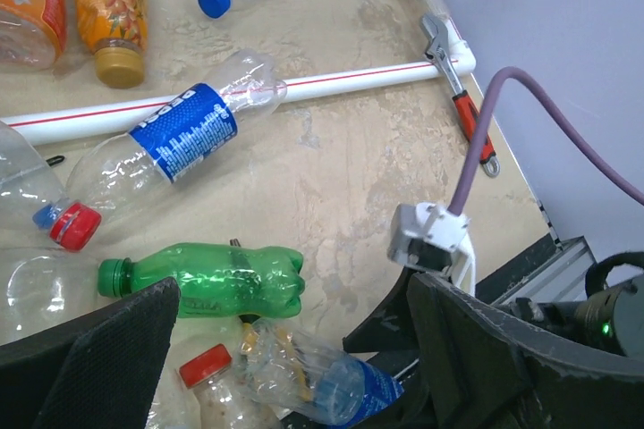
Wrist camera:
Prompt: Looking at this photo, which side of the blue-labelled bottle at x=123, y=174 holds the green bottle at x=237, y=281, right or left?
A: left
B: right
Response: B

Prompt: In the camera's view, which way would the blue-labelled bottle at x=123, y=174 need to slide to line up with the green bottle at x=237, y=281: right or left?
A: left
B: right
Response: B

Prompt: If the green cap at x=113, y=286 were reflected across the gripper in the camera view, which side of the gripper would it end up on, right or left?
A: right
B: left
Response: A

